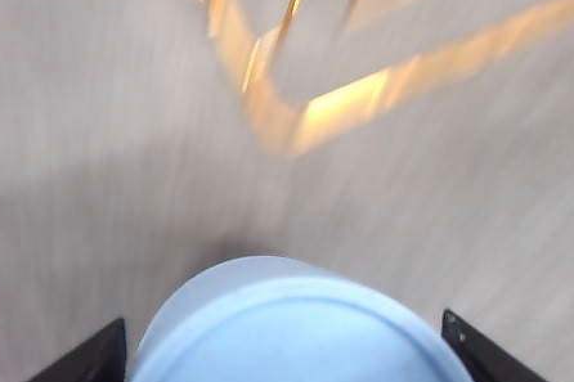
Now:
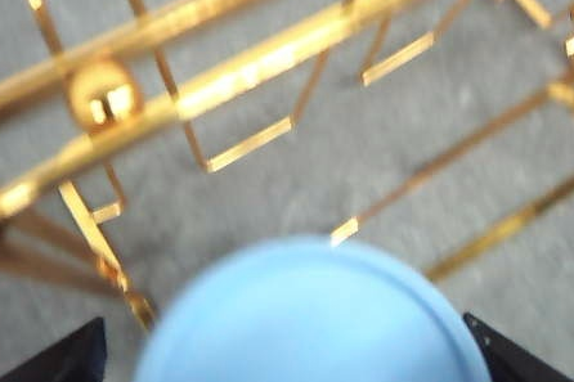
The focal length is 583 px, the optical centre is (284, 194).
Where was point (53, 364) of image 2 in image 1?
on the gripper
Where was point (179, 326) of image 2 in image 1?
moved
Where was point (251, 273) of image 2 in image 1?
moved
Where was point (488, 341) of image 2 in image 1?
on the gripper
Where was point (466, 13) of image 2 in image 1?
out of view
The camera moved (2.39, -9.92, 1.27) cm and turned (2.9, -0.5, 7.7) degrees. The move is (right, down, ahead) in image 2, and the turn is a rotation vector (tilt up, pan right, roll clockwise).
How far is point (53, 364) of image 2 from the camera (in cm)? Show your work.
Same point in image 1: it moves with the camera, so can't triangulate
Depth ≈ 10.3 cm
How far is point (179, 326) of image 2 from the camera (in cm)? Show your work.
Same point in image 1: it moved, so can't triangulate
Depth ≈ 9.2 cm
